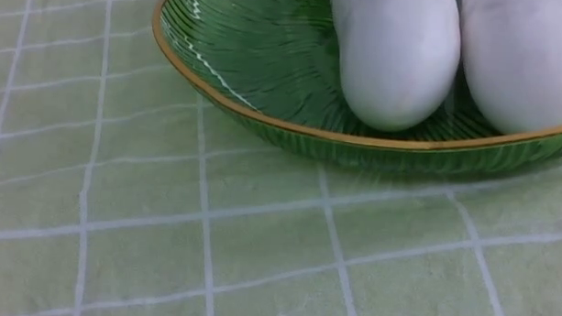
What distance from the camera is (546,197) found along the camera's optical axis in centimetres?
31.5

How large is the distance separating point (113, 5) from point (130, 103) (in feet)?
0.34

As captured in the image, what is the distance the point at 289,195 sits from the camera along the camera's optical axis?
0.33 metres

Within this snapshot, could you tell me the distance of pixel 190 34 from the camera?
1.297 feet

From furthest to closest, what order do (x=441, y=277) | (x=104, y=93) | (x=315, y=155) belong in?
(x=104, y=93), (x=315, y=155), (x=441, y=277)

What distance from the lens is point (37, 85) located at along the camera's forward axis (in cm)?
40.9

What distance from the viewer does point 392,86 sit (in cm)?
32.4

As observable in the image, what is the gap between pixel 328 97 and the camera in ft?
1.24

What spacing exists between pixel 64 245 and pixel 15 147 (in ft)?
0.25

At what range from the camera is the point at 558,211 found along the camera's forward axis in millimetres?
309

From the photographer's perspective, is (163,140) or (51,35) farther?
(51,35)

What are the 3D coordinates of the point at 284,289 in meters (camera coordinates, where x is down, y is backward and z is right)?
(0.046, -0.287, 0.001)

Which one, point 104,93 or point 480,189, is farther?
point 104,93

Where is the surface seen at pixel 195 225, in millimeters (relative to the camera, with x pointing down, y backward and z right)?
(26, -316, -33)

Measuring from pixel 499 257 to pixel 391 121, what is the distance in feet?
0.23

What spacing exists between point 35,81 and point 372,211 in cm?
19.3

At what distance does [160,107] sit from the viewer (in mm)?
383

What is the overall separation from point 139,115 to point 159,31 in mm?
42

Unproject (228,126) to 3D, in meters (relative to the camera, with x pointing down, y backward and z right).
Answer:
(-0.014, -0.366, -0.023)

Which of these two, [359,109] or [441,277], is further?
[359,109]

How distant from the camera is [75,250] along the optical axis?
1.017ft

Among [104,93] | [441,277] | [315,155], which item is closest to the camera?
[441,277]

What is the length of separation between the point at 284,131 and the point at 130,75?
128 millimetres
